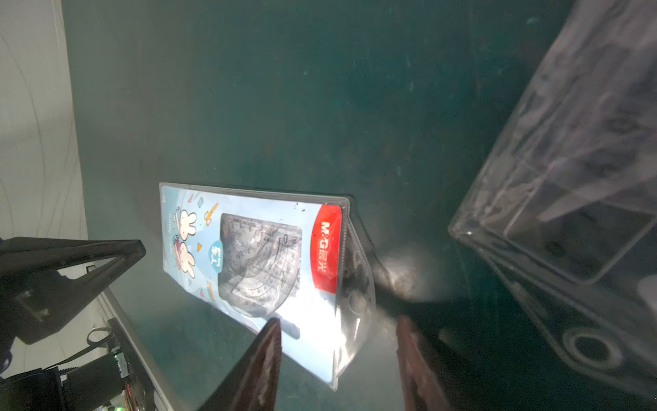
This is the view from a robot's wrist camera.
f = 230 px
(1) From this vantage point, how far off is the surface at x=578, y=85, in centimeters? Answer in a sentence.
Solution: From the viewpoint of this photo, the surface at x=578, y=85 is 6.3cm away.
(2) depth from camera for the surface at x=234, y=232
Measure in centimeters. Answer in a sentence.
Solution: Seen from the camera, the surface at x=234, y=232 lies at a depth of 15.8cm.
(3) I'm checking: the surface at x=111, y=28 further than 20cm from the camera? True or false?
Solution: true
